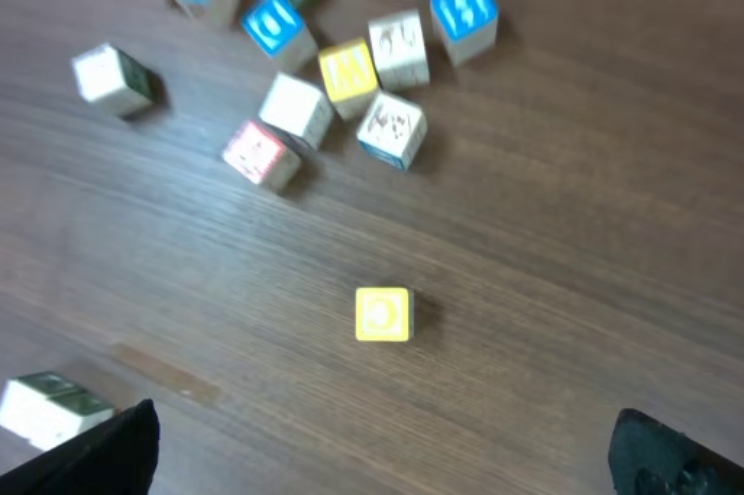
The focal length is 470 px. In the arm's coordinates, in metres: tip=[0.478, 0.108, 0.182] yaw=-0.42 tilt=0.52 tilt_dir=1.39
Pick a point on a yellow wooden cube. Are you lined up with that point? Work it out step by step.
Yellow wooden cube: at (384, 303)
Where the gripper would land: (428, 341)
Gap right in the image ≈ -0.023 m
Gap up in the image ≈ 0.024 m
Image right, in the arm's axes = (cos(yaw), sin(yaw)) = (cos(-0.42), sin(-0.42)) = (0.913, -0.408)
Image up, in the arm's axes = (-sin(yaw), cos(yaw)) = (0.408, 0.913)
Move = gap right × image right + gap up × image up = -0.023 × (0.913, -0.408) + 0.024 × (0.408, 0.913) = (-0.011, 0.031) m
Target = tip + move = (0.478, 0.108) + (-0.011, 0.031) = (0.467, 0.139) m
Length of the move = √((-0.011)² + 0.031²) = 0.033 m
Lined up (within 0.02 m)? 0.033 ≥ 0.02, so no
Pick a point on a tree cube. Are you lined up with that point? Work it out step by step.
Tree cube: at (394, 125)
Where the gripper would land: (428, 341)
Gap right in the image ≈ -0.018 m
Gap up in the image ≈ 0.126 m
Image right, in the arm's axes = (cos(yaw), sin(yaw)) = (cos(-0.42), sin(-0.42)) = (0.913, -0.408)
Image up, in the arm's axes = (-sin(yaw), cos(yaw)) = (0.408, 0.913)
Move = gap right × image right + gap up × image up = -0.018 × (0.913, -0.408) + 0.126 × (0.408, 0.913) = (0.035, 0.122) m
Target = tip + move = (0.478, 0.108) + (0.035, 0.122) = (0.513, 0.230) m
Length of the move = √(0.035² + 0.122²) = 0.127 m
Lined up (within 0.02 m)? 0.127 ≥ 0.02, so no
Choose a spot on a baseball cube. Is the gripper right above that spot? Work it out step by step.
Baseball cube: at (478, 29)
Where the gripper would land: (428, 341)
Gap right in the image ≈ 0.030 m
Gap up in the image ≈ 0.182 m
Image right, in the arm's axes = (cos(yaw), sin(yaw)) = (cos(-0.42), sin(-0.42)) = (0.913, -0.408)
Image up, in the arm's axes = (-sin(yaw), cos(yaw)) = (0.408, 0.913)
Move = gap right × image right + gap up × image up = 0.030 × (0.913, -0.408) + 0.182 × (0.408, 0.913) = (0.102, 0.154) m
Target = tip + move = (0.478, 0.108) + (0.102, 0.154) = (0.580, 0.262) m
Length of the move = √(0.102² + 0.154²) = 0.185 m
Lined up (within 0.02 m)? 0.185 ≥ 0.02, so no
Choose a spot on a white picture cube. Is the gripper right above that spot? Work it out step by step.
White picture cube: at (115, 89)
Where the gripper would land: (428, 341)
Gap right in the image ≈ -0.205 m
Gap up in the image ≈ 0.162 m
Image right, in the arm's axes = (cos(yaw), sin(yaw)) = (cos(-0.42), sin(-0.42)) = (0.913, -0.408)
Image up, in the arm's axes = (-sin(yaw), cos(yaw)) = (0.408, 0.913)
Move = gap right × image right + gap up × image up = -0.205 × (0.913, -0.408) + 0.162 × (0.408, 0.913) = (-0.121, 0.232) m
Target = tip + move = (0.478, 0.108) + (-0.121, 0.232) = (0.357, 0.340) m
Length of the move = √((-0.121)² + 0.232²) = 0.262 m
Lined up (within 0.02 m)? 0.262 ≥ 0.02, so no
